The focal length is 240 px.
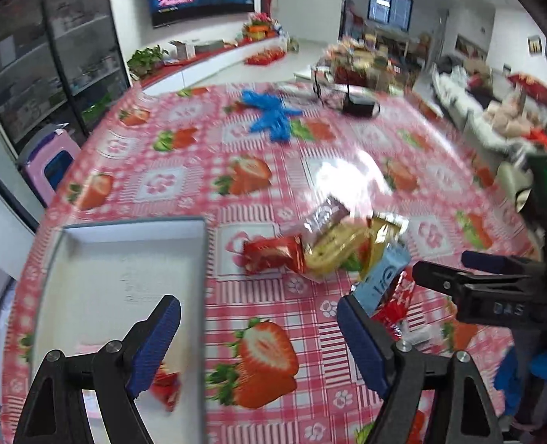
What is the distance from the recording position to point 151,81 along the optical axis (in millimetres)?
1377

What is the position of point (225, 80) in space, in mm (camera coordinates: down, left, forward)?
(-1382, 434, 1934)

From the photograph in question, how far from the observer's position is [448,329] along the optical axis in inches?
7.57

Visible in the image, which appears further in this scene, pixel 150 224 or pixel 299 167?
pixel 299 167

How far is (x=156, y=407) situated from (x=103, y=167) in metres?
0.371

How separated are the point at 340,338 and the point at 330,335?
1.0 cm

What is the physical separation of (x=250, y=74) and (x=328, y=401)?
2549 millimetres

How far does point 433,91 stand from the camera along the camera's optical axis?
2.385 metres

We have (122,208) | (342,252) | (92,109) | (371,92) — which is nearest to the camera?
(342,252)

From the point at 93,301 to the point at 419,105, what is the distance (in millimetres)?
795

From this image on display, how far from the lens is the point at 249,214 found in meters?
0.276

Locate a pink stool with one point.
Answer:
(52,159)

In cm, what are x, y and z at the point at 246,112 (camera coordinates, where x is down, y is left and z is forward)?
(-22.2, 5.1, 43.5)

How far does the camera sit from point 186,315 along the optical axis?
19.8 cm

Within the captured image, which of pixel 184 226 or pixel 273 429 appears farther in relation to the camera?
pixel 184 226

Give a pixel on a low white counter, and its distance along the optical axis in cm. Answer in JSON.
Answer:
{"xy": [202, 66], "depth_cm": 178.4}

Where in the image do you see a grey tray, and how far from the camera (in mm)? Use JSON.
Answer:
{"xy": [199, 281], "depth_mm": 220}

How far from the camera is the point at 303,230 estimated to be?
25.0 cm

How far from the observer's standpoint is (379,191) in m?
0.312

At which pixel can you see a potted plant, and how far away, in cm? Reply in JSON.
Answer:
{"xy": [148, 58], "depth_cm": 130.5}

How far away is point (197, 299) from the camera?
209 millimetres
